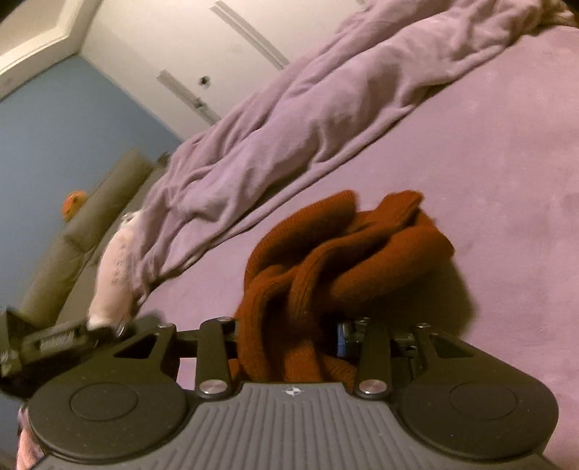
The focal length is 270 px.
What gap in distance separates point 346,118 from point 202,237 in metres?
0.434

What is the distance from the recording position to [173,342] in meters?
0.078

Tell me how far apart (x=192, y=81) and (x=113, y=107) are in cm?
82.8

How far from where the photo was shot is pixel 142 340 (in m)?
0.076

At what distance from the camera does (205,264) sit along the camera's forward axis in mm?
608

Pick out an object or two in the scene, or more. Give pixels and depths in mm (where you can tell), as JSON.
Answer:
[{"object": "bed stand pale cupboard doors", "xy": [188, 47], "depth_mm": 1686}, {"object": "blue wall", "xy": [54, 126]}, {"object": "rust-orange knitted garment", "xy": [325, 260], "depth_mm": 102}]

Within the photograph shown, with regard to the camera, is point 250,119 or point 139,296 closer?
point 250,119

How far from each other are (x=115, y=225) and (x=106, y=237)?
102 mm

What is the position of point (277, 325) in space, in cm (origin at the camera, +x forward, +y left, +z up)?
(10.1, 0.6, -3.1)

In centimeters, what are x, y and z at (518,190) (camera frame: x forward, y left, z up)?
(15.7, -17.8, 4.3)

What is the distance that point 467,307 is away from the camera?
14.9 centimetres

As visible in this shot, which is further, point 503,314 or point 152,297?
point 152,297

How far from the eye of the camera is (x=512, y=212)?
0.507 ft

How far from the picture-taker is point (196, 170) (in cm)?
76.5

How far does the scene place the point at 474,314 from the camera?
0.466ft

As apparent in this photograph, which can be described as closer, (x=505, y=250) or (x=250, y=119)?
(x=505, y=250)

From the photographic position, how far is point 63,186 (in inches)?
57.39

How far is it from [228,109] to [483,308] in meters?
2.449
